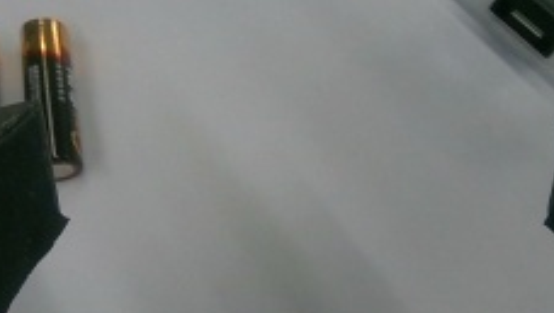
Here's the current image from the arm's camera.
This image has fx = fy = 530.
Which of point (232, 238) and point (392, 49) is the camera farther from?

Probably point (392, 49).

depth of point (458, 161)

164 mm or so.

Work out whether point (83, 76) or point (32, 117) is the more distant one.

It's point (83, 76).

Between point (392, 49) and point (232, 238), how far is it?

I'd say 86 mm.

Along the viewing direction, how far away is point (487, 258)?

That's 152 mm.

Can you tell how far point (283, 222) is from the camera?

Close to 151 mm.

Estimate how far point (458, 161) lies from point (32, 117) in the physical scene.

Around 126 mm.

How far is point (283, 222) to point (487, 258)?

Close to 59 mm.

